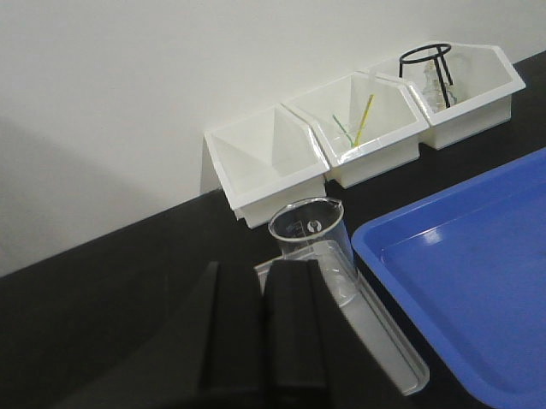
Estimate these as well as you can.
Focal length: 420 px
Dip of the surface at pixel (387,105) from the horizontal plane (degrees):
79 deg
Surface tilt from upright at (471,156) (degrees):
90 deg
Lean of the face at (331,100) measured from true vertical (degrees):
4 deg
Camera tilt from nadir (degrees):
63 deg
